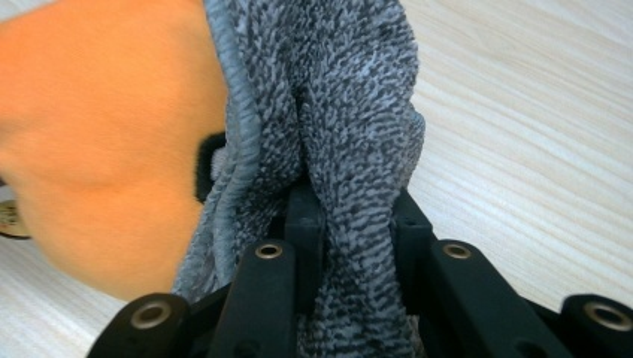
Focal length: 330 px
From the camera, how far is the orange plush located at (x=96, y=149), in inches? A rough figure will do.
About 4 inches.

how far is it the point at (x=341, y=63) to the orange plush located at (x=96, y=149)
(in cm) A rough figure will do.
About 9 centimetres.

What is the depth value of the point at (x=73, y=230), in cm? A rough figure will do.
About 12 centimetres.

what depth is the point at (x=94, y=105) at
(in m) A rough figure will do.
About 0.11 metres.

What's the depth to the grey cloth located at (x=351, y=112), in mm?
About 79 millimetres.

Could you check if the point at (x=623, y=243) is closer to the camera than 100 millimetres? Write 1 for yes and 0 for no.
0

